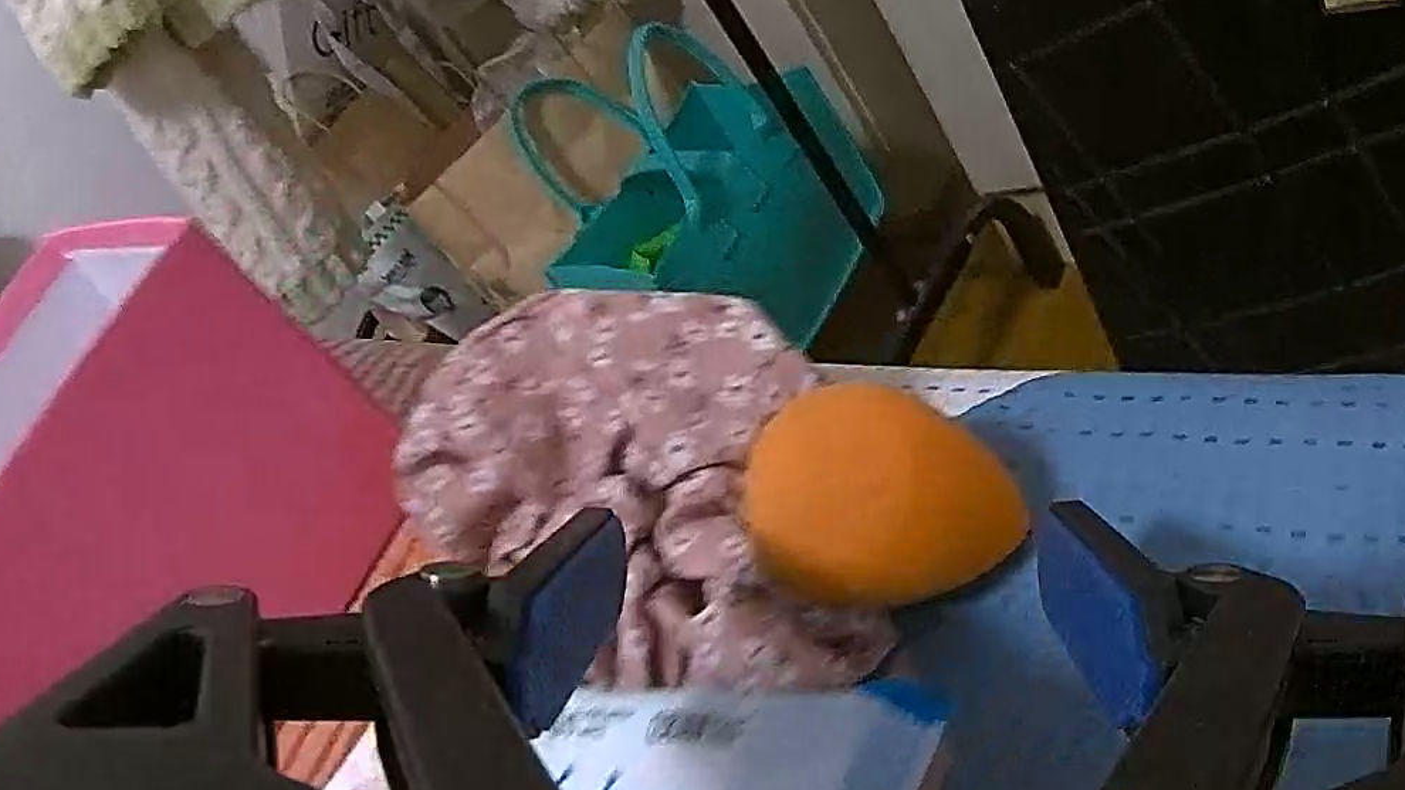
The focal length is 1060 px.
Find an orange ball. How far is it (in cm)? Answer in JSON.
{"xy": [872, 499], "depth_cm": 17.5}
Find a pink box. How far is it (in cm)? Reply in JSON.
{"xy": [138, 436], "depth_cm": 23.0}
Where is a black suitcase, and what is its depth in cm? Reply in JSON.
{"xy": [1242, 46], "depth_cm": 62.6}
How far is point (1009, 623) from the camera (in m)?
0.187
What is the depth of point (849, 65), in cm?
119.7
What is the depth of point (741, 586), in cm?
18.7
